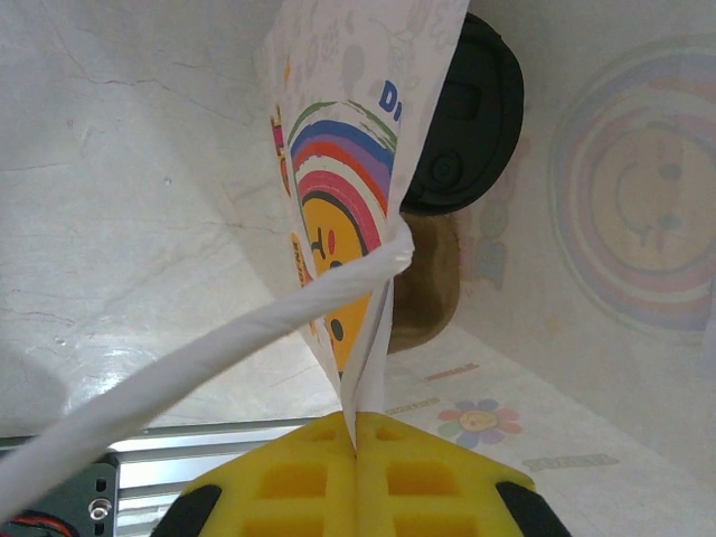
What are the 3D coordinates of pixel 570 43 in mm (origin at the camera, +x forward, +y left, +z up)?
(185, -93, 97)

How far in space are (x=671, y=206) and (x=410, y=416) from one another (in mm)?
150

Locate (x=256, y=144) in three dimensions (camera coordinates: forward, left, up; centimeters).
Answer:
(29.5, 6.4, 8.4)

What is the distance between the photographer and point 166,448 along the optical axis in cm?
31.9

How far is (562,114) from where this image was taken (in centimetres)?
20.0

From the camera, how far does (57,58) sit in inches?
9.68

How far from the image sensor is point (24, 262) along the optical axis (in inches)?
10.31

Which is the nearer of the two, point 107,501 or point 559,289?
point 559,289

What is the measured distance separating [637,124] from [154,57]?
25.8 centimetres

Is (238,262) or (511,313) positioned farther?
(238,262)

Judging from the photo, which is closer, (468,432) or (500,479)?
(500,479)

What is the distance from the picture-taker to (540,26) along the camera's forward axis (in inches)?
7.63

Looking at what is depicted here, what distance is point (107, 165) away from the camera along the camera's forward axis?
266 millimetres

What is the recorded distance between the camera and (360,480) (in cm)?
6.4

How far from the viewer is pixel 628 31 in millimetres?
163

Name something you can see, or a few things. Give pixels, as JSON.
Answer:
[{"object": "paper bag", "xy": [337, 145]}]

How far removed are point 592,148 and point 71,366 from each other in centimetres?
32.5

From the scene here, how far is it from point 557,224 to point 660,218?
0.176ft
